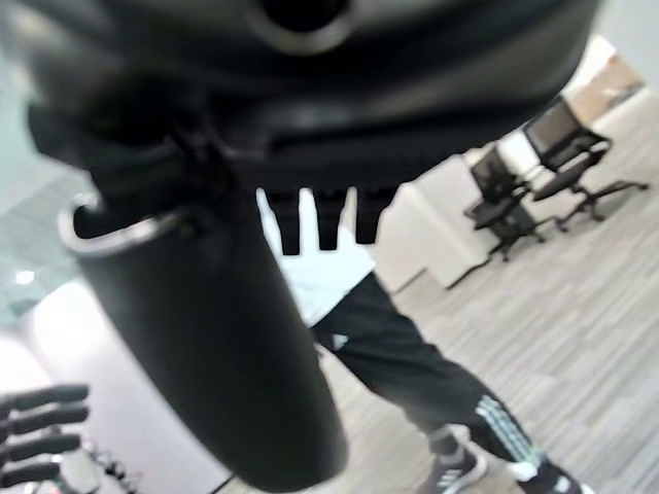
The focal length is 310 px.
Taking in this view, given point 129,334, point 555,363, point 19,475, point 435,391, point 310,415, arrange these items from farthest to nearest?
point 555,363 → point 435,391 → point 19,475 → point 310,415 → point 129,334

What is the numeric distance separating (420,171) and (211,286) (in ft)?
0.164

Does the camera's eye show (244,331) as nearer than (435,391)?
Yes

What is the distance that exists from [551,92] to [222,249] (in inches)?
2.55

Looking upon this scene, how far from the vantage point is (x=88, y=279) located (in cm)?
6.1

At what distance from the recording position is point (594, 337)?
1.327m

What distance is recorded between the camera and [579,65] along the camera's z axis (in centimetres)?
4.8

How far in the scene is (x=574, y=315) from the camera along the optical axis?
1.500m

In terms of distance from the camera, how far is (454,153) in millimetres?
60

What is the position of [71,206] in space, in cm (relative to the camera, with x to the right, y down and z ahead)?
(-5.0, -1.0, 6.0)

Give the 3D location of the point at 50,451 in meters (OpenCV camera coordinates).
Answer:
(-0.202, 0.142, 0.222)

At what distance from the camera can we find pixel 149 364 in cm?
6.7

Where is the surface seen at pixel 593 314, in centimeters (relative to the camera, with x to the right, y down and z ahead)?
(122.5, 26.5, 142.8)

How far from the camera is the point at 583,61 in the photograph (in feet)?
0.158

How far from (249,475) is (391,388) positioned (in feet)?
2.204

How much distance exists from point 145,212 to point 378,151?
0.155ft

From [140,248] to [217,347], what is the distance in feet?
0.085

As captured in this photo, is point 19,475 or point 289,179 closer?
point 289,179

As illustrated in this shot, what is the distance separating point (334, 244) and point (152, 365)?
7.3cm

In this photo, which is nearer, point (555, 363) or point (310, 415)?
point (310, 415)

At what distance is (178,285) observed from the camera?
62 millimetres

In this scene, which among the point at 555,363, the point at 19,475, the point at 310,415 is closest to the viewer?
the point at 310,415

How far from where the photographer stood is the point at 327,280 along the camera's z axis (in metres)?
0.706
